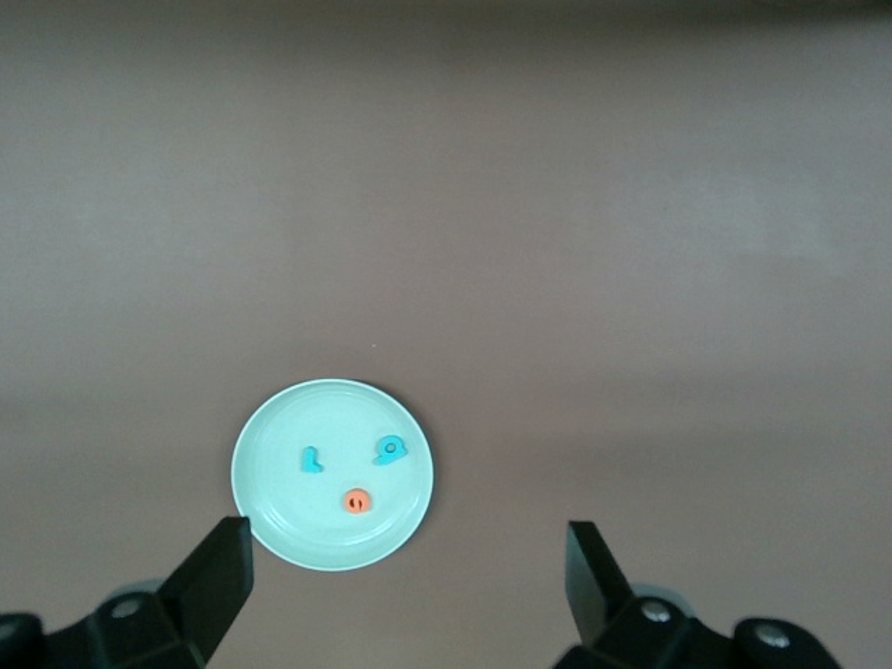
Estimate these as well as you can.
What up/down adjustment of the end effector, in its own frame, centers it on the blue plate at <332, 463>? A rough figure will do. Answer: Down: 11 cm.
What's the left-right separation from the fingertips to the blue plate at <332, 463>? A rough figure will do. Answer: Left: 11 cm.
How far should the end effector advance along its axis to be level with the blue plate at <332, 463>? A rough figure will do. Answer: 38 cm.
